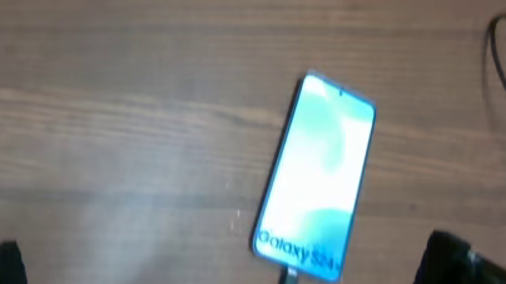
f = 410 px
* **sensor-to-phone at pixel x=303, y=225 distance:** 0.309 metres
